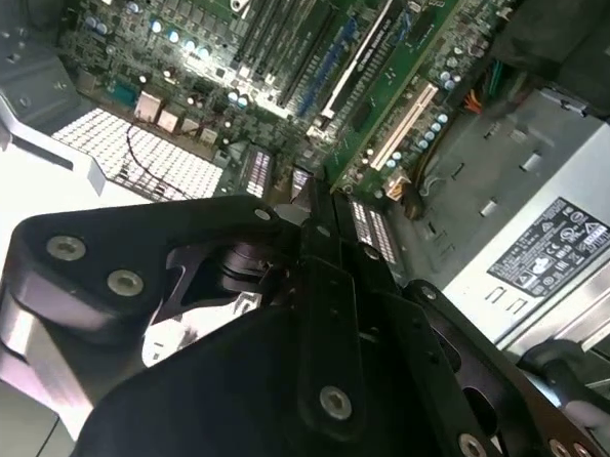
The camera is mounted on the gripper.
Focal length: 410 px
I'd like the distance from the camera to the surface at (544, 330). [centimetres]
52.6 centimetres
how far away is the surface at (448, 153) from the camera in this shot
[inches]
13.8 inches
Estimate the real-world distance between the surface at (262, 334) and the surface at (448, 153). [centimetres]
31.3 centimetres
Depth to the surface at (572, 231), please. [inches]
10.0 inches
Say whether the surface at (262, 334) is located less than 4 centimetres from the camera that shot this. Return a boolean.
false
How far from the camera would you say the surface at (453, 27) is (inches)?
12.8 inches
